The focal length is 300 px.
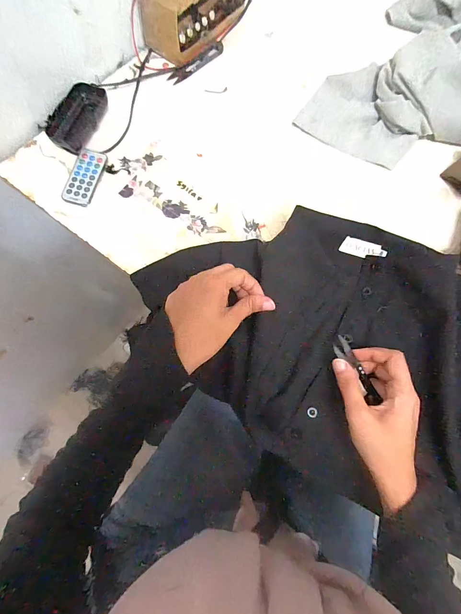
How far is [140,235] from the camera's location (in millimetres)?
406

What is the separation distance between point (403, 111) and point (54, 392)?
1.029m

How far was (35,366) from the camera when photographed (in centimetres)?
78.4

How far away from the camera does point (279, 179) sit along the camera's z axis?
44.0 cm

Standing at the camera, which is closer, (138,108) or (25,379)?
(138,108)

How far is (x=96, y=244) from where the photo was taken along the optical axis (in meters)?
0.396

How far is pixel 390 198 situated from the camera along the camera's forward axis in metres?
0.439

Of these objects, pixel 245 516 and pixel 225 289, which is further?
pixel 245 516

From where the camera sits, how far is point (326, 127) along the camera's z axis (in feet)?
1.508

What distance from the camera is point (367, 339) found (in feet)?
1.216

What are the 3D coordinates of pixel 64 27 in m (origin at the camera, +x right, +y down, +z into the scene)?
(-0.216, -0.364, 0.392)

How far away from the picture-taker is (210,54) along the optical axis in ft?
1.619

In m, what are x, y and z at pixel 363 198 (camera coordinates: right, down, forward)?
(0.192, -0.156, 0.435)

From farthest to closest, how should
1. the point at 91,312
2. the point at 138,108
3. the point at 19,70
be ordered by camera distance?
the point at 91,312 → the point at 138,108 → the point at 19,70

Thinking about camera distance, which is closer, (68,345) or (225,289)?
(225,289)

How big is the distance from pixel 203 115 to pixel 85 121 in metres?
0.172

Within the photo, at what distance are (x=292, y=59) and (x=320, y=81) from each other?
0.064 m

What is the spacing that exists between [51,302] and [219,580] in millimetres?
739

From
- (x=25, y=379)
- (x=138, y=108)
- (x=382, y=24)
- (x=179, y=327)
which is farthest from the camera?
(x=25, y=379)

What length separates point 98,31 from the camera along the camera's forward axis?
0.426m

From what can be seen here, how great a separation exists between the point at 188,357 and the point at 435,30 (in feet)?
2.122

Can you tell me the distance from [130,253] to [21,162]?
0.688ft

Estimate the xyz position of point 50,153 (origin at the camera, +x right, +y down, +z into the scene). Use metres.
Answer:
(-0.255, -0.218, 0.427)
